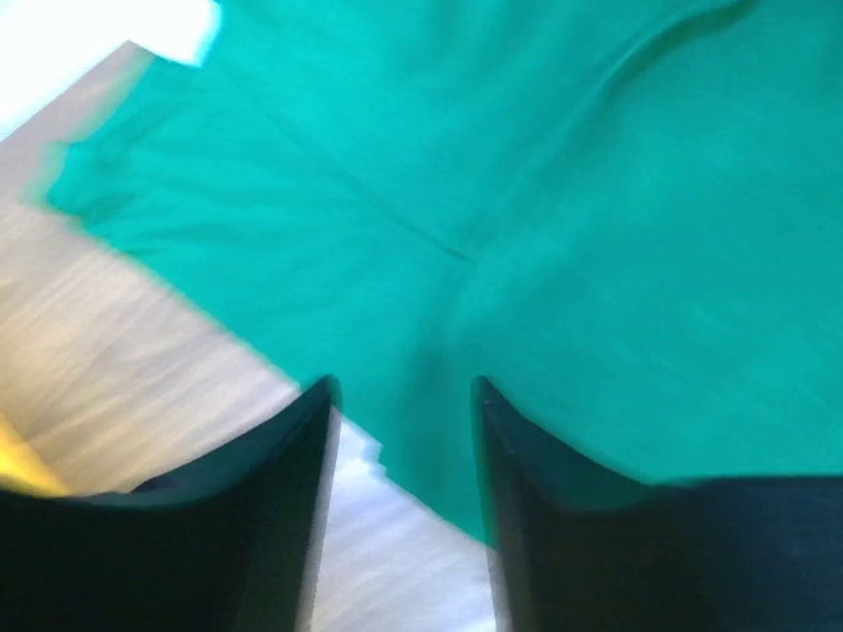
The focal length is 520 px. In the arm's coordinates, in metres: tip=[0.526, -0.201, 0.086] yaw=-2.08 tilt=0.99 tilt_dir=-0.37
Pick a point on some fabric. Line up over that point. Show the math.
Fabric: pixel (572, 200)
Spot straight below the gripper: (443, 376)
Gap right in the picture ≈ 0.052 m
Gap up in the picture ≈ 0.068 m
Picture right, in the arm's axes = (cos(yaw), sin(yaw)) = (cos(-2.08), sin(-2.08)) = (-0.487, -0.873)
Picture up, in the arm's axes = (-sin(yaw), cos(yaw)) = (0.873, -0.487)
Move = gap right × picture right + gap up × picture up = 0.052 × (-0.487, -0.873) + 0.068 × (0.873, -0.487) = (0.034, -0.079) m
New position = tip + move = (0.526, -0.201) + (0.034, -0.079) = (0.560, -0.280) m
Distance to move = √(0.034² + (-0.079)²) = 0.086 m
Lined up already (within 0.02 m)? 0.086 ≥ 0.02, so no
